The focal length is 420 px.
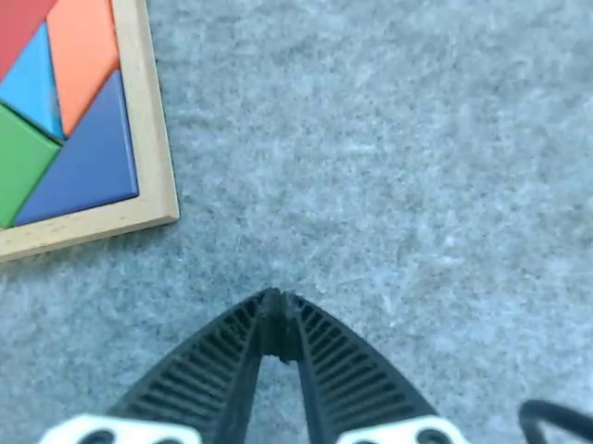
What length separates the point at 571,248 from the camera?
5.03 inches

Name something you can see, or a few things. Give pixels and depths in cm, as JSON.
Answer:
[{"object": "square wooden tray", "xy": [153, 139], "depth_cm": 14.5}]

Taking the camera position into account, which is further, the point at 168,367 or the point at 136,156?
the point at 136,156

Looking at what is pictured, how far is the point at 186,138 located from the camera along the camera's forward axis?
15.2 centimetres

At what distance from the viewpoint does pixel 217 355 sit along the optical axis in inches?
3.78

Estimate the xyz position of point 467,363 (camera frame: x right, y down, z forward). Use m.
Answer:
(0.048, 0.043, 0.127)

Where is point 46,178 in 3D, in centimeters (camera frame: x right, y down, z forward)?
(-9.2, -1.6, 14.7)

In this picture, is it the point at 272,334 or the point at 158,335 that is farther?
the point at 158,335

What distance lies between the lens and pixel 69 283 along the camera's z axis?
0.490ft

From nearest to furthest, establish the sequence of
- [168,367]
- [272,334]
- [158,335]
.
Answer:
[168,367] → [272,334] → [158,335]

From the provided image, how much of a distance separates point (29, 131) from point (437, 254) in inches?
5.85

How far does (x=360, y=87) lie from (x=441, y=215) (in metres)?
0.052

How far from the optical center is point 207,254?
0.144 meters

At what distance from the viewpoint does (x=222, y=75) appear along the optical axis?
0.502 feet

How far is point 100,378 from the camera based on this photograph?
142 millimetres

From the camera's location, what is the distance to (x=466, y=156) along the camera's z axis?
136 millimetres

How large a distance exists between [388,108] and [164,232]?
89 mm

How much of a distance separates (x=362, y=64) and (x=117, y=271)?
11.3 cm
